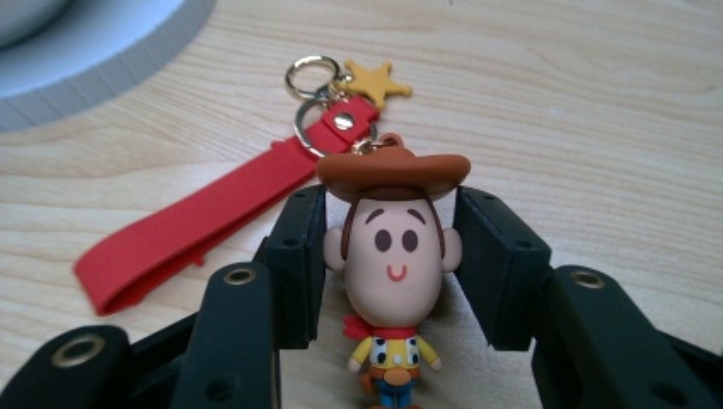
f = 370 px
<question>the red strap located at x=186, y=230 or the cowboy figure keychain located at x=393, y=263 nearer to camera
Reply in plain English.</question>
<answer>Of the red strap located at x=186, y=230 and the cowboy figure keychain located at x=393, y=263, the lower depth value goes to the cowboy figure keychain.</answer>
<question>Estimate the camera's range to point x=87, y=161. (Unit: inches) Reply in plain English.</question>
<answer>Point x=87, y=161 is at a depth of 5.3 inches.</answer>
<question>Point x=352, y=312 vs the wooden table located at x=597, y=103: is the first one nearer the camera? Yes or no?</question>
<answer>Yes</answer>
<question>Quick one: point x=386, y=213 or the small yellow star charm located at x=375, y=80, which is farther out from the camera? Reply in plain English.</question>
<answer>Depth comparison of the small yellow star charm located at x=375, y=80 and point x=386, y=213: the farther is the small yellow star charm located at x=375, y=80.</answer>
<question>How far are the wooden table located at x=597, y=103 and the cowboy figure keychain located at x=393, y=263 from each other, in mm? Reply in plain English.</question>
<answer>Straight-line distance, the wooden table located at x=597, y=103 to the cowboy figure keychain located at x=393, y=263: 127 millimetres.</answer>
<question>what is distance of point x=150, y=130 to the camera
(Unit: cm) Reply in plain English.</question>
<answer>From the viewpoint of this photo, point x=150, y=130 is 14.2 centimetres away.</answer>
